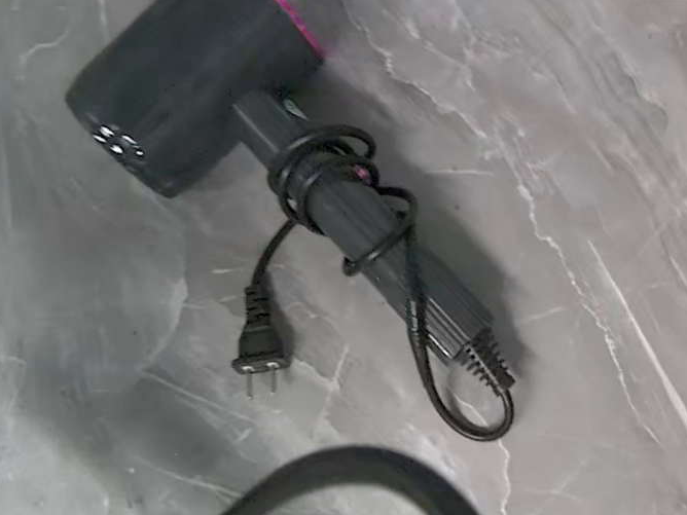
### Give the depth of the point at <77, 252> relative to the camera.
43.5 centimeters

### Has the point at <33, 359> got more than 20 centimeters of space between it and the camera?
Yes

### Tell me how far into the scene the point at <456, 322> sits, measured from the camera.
33.0 centimeters

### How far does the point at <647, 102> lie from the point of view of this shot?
36.6 centimeters

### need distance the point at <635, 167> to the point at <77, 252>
31.8 centimeters

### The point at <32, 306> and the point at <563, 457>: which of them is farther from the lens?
The point at <32, 306>

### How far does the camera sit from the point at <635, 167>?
35.9 centimeters

